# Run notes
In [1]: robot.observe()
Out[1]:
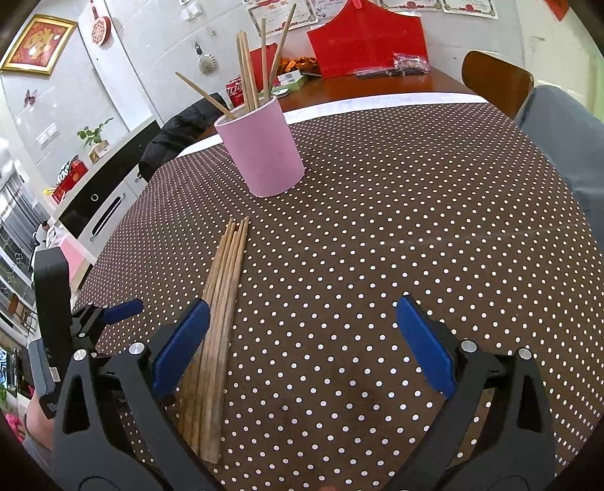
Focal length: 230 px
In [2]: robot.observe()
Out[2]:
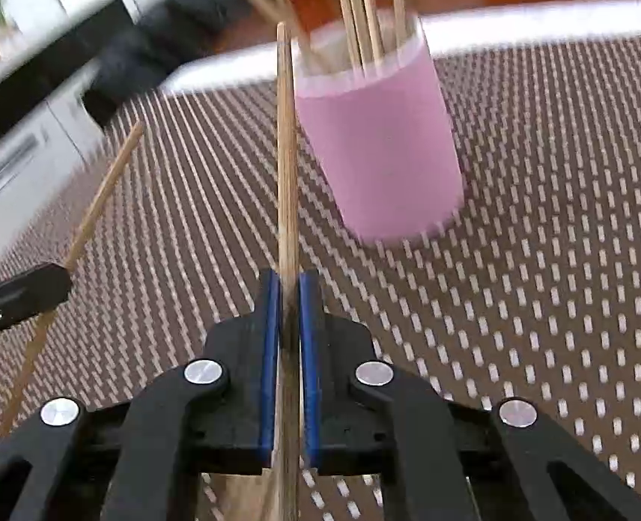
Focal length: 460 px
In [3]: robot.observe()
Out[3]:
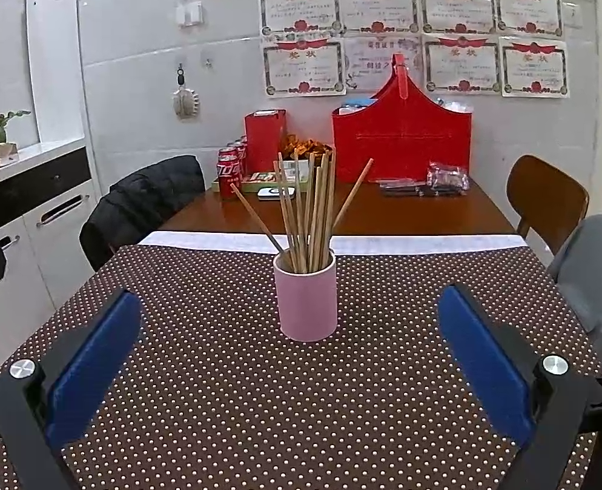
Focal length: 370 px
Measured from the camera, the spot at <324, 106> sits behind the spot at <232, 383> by 75 centimeters.
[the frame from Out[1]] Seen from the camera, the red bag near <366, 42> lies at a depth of 57 centimeters.
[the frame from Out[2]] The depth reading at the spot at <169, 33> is 70 centimeters.
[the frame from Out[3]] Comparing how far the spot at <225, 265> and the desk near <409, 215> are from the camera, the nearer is the spot at <225, 265>.
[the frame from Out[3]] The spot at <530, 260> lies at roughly 60 centimeters from the camera.
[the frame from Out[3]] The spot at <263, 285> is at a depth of 63 centimeters.
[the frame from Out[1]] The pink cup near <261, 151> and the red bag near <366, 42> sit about 70 centimeters from each other.
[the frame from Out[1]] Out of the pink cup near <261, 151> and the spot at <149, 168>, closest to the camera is the pink cup near <261, 151>.
